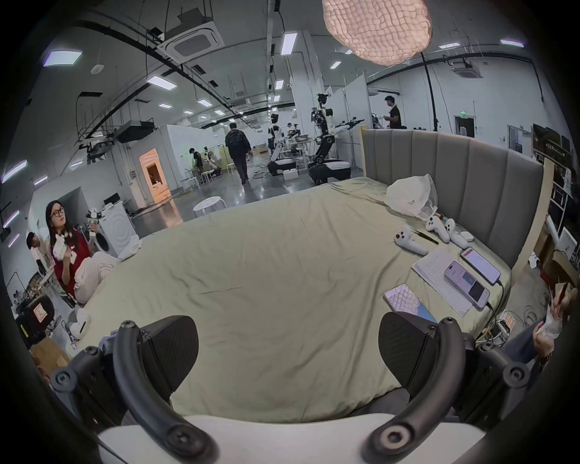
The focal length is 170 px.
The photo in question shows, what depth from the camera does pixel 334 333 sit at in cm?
31.9

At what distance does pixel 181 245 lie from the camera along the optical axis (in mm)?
809

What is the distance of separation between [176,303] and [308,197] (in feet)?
2.821

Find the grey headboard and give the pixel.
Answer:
[455,176]

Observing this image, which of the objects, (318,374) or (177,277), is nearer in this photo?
(318,374)

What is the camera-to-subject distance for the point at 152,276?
0.608 m

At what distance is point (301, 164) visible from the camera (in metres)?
4.222

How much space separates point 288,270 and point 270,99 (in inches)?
311.17

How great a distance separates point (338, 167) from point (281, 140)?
6.041ft

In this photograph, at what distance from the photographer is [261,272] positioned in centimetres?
53.0

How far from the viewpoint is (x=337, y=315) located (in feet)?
1.166

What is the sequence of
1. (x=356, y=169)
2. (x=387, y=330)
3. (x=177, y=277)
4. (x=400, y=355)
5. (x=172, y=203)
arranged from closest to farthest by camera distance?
(x=400, y=355) → (x=387, y=330) → (x=177, y=277) → (x=356, y=169) → (x=172, y=203)

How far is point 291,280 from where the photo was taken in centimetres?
47.9

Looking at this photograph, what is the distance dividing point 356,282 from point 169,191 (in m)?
7.918

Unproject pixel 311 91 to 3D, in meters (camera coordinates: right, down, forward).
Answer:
(0.717, -4.811, 4.564)

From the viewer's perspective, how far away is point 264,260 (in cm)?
58.2

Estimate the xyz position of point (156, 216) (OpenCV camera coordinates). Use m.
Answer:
(-3.837, -0.455, 3.959)

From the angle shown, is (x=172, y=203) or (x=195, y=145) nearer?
(x=172, y=203)

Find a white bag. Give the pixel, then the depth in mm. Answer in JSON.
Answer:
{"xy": [410, 196], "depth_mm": 620}
